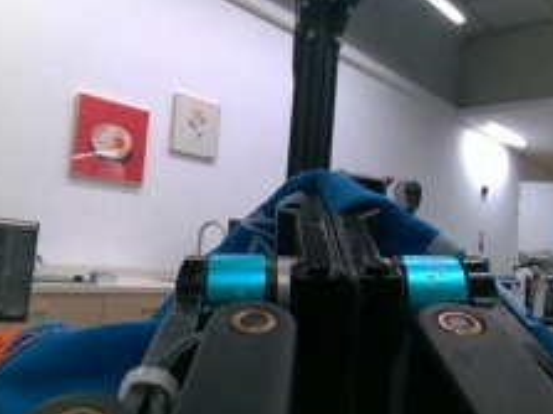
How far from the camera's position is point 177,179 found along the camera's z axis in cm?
361.8

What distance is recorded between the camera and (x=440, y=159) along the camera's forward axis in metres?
6.122

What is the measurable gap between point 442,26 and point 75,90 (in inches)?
182.71

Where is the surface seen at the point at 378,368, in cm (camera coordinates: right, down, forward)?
(1.7, 2.7, 8.8)

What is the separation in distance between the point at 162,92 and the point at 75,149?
0.726 metres

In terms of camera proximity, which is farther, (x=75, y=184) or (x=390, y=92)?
(x=390, y=92)

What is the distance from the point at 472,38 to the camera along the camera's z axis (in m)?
6.529

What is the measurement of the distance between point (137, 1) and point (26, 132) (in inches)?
45.48

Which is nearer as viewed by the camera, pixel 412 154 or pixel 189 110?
pixel 189 110

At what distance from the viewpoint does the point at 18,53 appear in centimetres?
292.1

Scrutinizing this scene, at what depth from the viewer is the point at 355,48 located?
515.9 centimetres

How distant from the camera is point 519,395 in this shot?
59 millimetres

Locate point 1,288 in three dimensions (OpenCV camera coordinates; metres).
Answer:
(-0.855, 0.255, 1.652)

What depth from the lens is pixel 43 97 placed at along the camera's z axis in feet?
9.896

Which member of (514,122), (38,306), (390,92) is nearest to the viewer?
(38,306)

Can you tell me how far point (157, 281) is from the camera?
309.1 cm

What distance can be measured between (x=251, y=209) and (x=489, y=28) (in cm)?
408.7

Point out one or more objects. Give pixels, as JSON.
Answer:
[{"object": "blue cloth", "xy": [53, 365]}]
